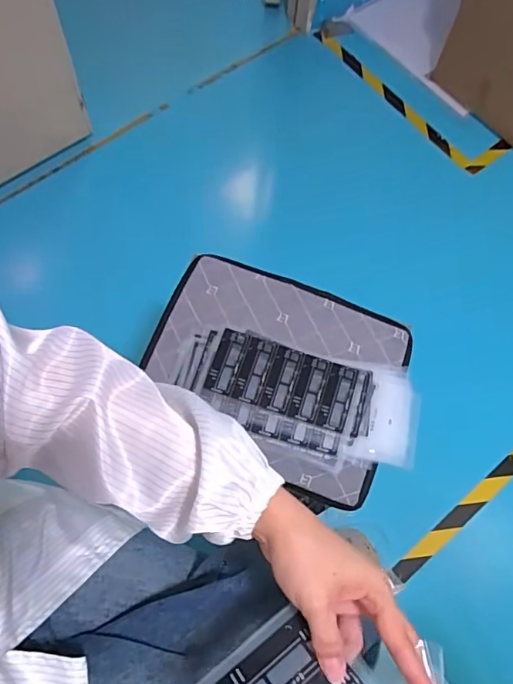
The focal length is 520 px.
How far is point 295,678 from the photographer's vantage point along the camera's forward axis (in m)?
0.322

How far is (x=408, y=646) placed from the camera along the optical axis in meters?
0.314

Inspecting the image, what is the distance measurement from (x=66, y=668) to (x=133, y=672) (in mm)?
54

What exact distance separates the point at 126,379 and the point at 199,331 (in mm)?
303

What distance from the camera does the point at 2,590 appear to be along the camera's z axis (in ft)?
1.274

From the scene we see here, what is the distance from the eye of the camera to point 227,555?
472 mm

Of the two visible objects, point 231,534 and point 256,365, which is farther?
point 256,365

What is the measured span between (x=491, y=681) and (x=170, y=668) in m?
0.826

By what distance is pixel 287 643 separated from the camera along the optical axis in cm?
33.5

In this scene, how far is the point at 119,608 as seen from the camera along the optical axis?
46.2 centimetres

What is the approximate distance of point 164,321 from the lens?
0.716 metres

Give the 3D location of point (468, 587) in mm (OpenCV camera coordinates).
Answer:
(425, 505, 1000)

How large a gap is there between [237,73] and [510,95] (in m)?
0.757

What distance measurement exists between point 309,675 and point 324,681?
1.0cm

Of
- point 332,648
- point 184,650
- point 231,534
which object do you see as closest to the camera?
point 332,648

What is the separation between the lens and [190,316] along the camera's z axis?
2.303 ft

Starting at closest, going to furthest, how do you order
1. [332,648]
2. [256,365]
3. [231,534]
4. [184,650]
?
[332,648], [231,534], [184,650], [256,365]

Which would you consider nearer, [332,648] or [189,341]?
[332,648]

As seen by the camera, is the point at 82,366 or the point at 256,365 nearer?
the point at 82,366

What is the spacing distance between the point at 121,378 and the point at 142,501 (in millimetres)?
92

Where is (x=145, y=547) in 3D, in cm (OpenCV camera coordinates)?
(-11.4, 21.4, 50.5)

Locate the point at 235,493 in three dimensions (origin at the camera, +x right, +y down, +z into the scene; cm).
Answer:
(-1.5, 10.6, 34.1)

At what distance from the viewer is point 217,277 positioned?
2.422ft
